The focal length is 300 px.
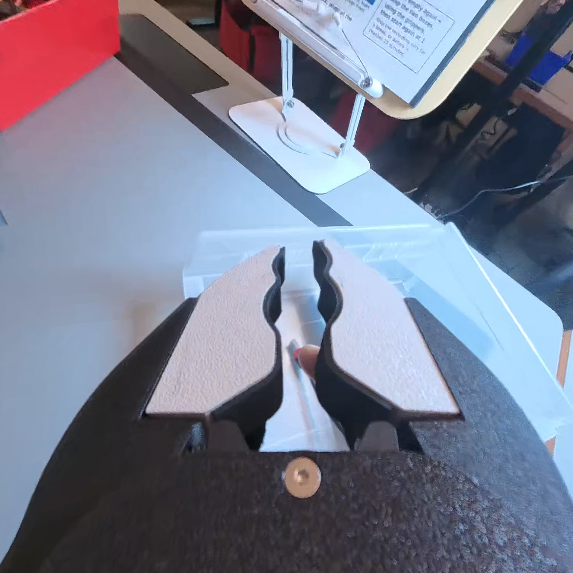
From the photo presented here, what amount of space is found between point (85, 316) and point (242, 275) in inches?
9.80

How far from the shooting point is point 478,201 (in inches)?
69.50

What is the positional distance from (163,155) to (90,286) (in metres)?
0.21

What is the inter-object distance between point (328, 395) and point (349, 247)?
0.804ft

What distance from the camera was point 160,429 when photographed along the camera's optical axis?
64 mm

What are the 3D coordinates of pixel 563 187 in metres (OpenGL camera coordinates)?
(2.304, 0.833, -2.301)

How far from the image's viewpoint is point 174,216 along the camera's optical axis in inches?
14.36

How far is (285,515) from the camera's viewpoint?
0.05m

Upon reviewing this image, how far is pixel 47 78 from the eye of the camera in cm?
38.4

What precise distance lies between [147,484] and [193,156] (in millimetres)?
442

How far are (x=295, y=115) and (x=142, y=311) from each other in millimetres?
433

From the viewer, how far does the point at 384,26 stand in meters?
0.30

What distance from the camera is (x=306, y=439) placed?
282 mm

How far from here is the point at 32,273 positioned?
295 millimetres

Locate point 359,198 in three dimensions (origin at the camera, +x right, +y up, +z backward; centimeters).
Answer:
(12.0, 14.4, -46.9)

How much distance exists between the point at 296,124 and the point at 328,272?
0.50 meters

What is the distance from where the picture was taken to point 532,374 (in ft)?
0.89

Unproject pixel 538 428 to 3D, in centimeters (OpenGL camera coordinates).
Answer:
(21.4, -11.8, -25.0)
